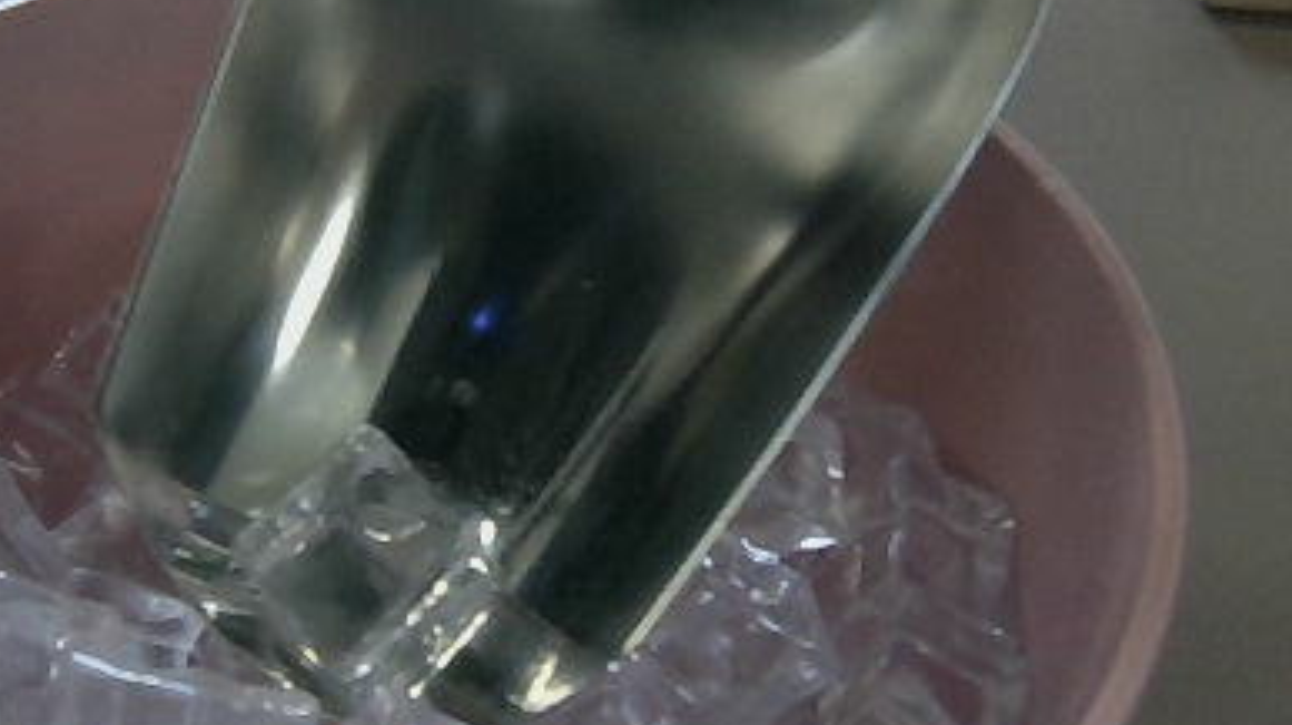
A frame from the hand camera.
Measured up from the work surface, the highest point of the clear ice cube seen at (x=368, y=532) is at 0.080 meters.
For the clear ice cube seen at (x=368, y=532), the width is 0.027 meters.
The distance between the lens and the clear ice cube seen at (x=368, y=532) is 0.199 meters.
